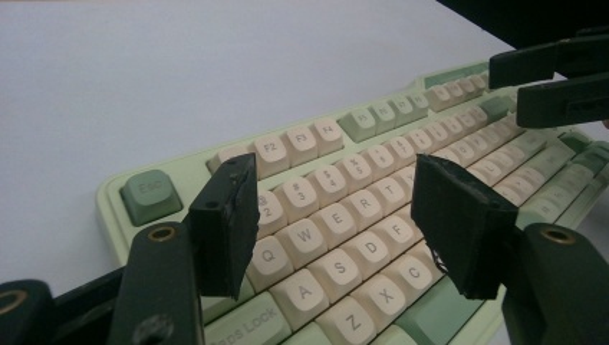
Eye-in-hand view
Operator: Are the camera and the spot at pixel (312, 301) separated by more than 6 centimetres?
Robot: yes
Operator: What distance separates the spot at pixel (12, 122) from the camera? Roughly is fine. Spell it out.
Robot: seventeen centimetres
Operator: Need to know the nearer one: the spot at pixel (107, 296) or the spot at pixel (184, 108).
Robot: the spot at pixel (107, 296)
Operator: Distance of the spot at pixel (208, 245) from the lens? Roughly is fine. Spell it out.
Robot: seven centimetres
Operator: Please compute the straight-line distance between the spot at pixel (12, 122) and the spot at pixel (312, 301). Roughly is fine. Spell it out.
Robot: nineteen centimetres
Operator: What distance separates the spot at pixel (208, 245) from the spot at pixel (501, 153)? Roughly is fine. Spell it out.
Robot: twenty-two centimetres
Operator: What is the distance between the spot at pixel (107, 296) and the spot at pixel (184, 108), measured point to point? Roughly is fine. Spell it out.
Robot: seventeen centimetres
Operator: how about the spot at pixel (583, 173), is it farther than 47 centimetres from the camera
Robot: no
